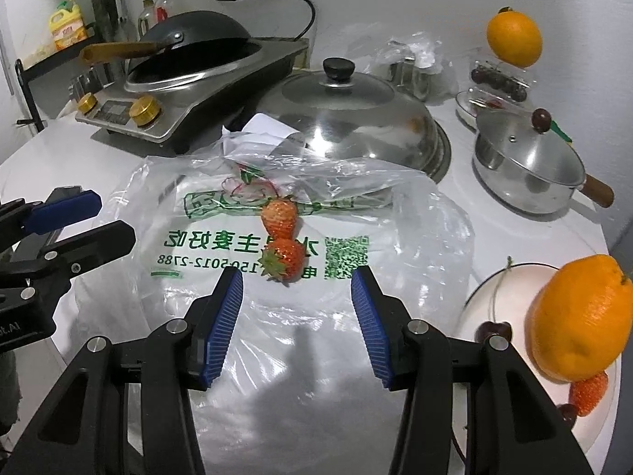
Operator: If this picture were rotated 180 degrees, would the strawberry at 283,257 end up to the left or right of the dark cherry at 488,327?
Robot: right
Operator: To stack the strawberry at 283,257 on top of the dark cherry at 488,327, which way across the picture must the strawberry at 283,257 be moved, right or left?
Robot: right
